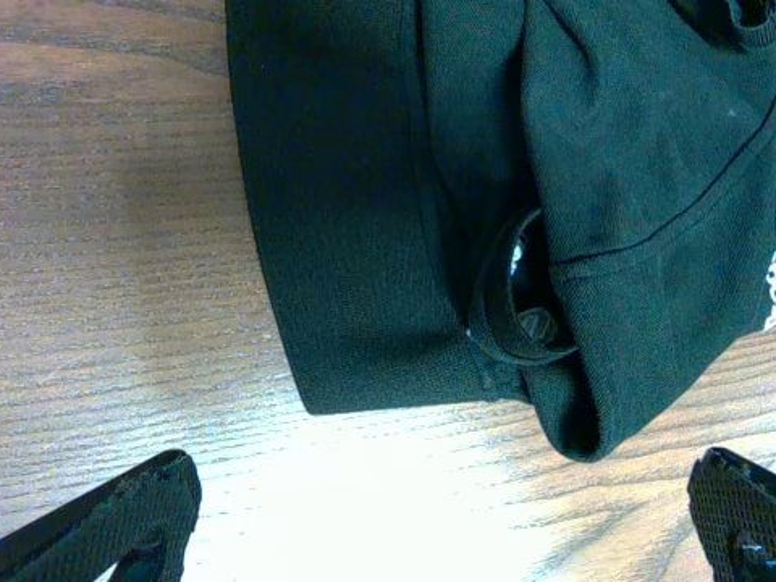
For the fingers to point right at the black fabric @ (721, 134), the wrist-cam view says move up.
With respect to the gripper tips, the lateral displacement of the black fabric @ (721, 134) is 11.6 centimeters right.
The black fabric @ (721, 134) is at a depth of 21.9 centimeters.
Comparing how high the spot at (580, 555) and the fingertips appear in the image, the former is lower.
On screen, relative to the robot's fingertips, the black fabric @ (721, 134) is higher.
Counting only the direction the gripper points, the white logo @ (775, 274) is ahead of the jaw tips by 13.3 centimeters.
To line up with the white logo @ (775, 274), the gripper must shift right.
